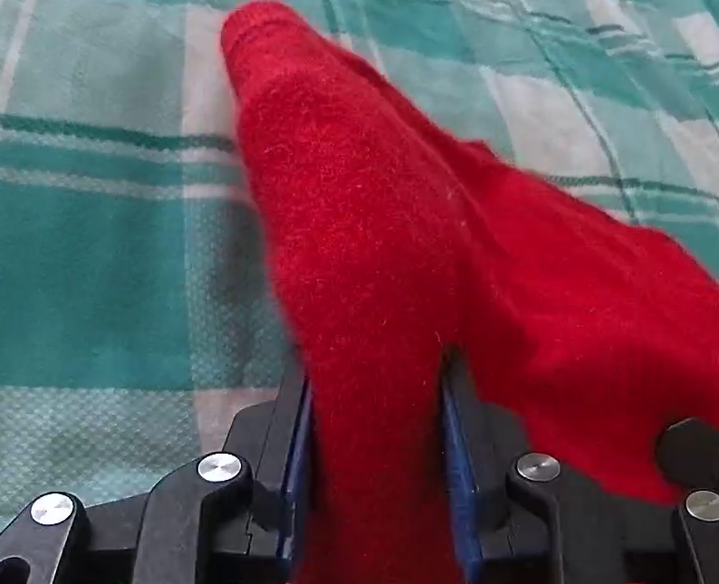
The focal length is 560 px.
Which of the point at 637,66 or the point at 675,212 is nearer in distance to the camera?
the point at 675,212

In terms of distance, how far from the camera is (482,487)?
7.9cm

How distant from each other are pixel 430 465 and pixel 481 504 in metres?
0.035

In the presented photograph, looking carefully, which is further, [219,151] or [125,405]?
[219,151]

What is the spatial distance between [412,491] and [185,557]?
5.4 centimetres

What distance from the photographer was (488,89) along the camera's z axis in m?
0.297

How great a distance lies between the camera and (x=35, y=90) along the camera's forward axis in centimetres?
17.9

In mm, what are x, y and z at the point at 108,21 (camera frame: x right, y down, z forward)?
(-112, -114, 206)

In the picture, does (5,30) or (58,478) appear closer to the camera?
(58,478)

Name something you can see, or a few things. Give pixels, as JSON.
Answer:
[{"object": "red garment", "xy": [434, 252]}]

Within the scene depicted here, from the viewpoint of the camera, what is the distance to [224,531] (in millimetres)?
80

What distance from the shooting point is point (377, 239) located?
133 mm

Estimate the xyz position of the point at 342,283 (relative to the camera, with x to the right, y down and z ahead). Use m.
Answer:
(-0.004, -0.002, 0.126)

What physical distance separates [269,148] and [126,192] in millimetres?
62

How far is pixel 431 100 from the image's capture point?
27.0 centimetres

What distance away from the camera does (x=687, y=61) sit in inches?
17.53

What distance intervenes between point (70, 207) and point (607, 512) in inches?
6.92

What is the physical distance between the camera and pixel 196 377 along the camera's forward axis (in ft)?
0.547
